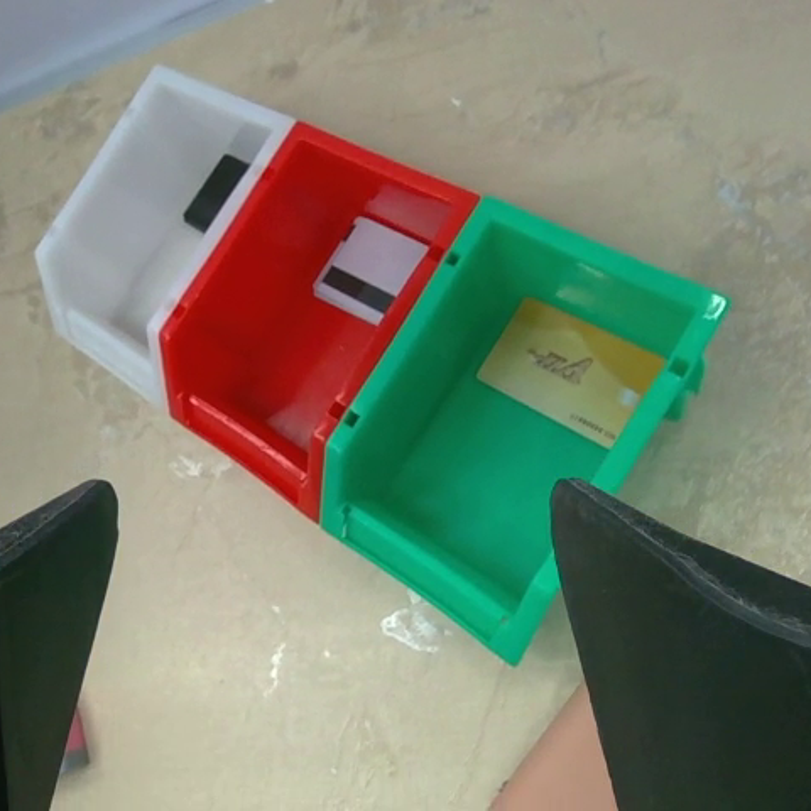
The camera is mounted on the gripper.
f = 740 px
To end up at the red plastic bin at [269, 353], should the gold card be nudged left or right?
Left
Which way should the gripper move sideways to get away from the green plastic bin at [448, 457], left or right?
Left
